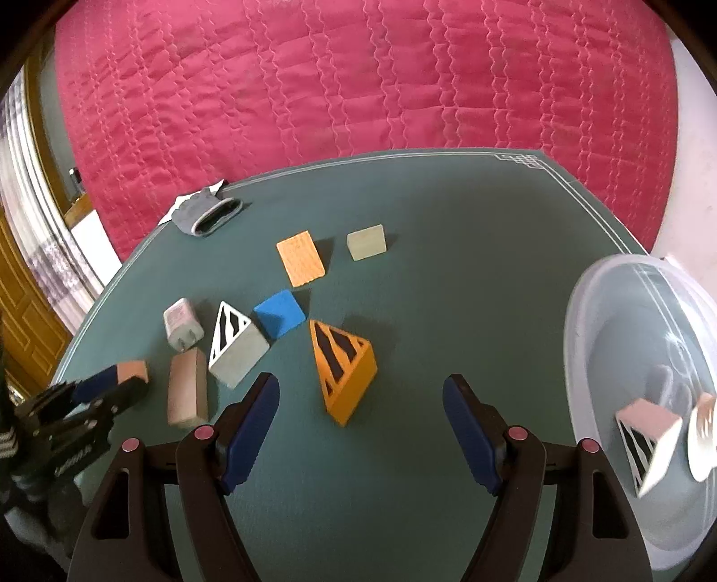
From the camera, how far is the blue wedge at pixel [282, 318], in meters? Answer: 0.19 m
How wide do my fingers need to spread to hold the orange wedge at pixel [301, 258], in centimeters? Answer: 3 cm
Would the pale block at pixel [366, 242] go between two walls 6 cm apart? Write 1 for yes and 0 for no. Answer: 1
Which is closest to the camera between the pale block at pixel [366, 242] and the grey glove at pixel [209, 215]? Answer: the pale block
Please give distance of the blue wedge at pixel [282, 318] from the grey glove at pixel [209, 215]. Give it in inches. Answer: 10 in
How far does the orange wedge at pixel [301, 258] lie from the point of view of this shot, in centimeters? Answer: 22 cm
